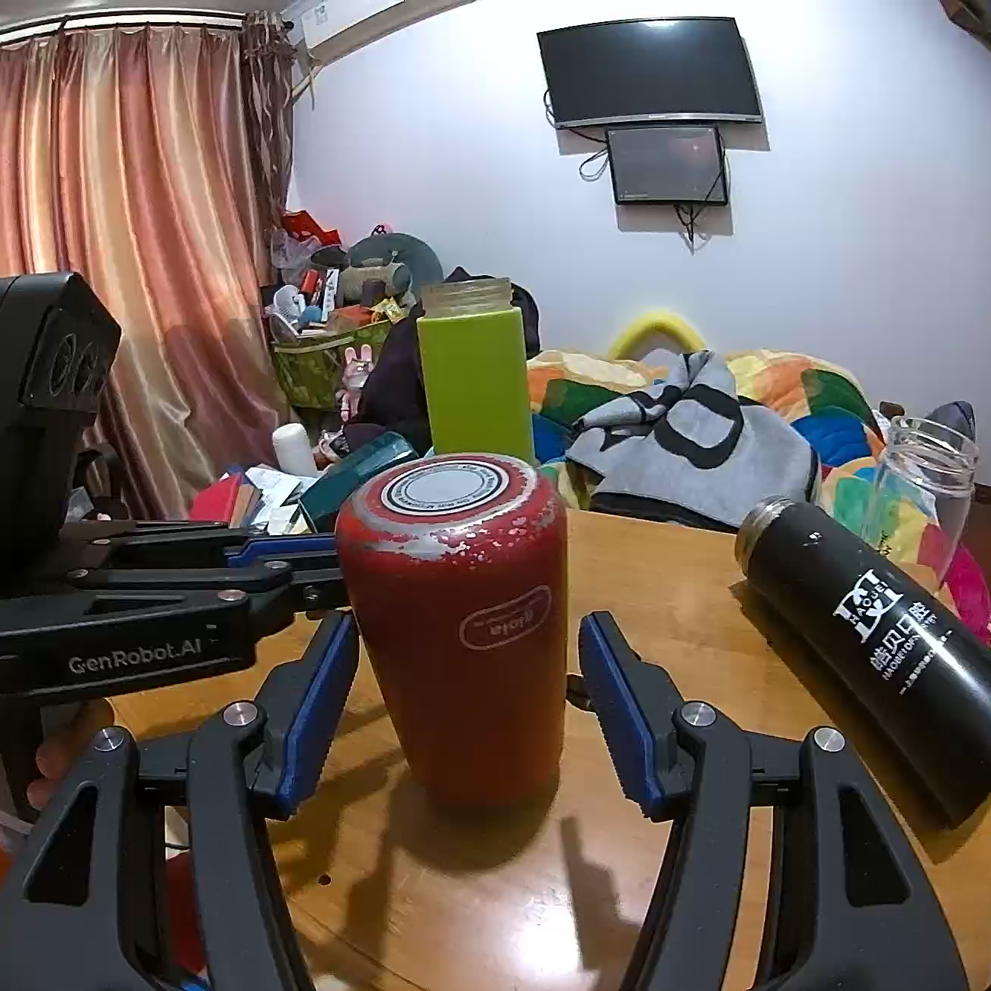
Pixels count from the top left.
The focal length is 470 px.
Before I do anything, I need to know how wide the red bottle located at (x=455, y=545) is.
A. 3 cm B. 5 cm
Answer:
B.
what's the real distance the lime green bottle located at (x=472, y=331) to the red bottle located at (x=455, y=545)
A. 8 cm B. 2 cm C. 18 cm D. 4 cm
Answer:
C.
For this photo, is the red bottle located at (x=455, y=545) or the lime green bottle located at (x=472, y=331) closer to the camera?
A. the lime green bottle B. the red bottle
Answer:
B.
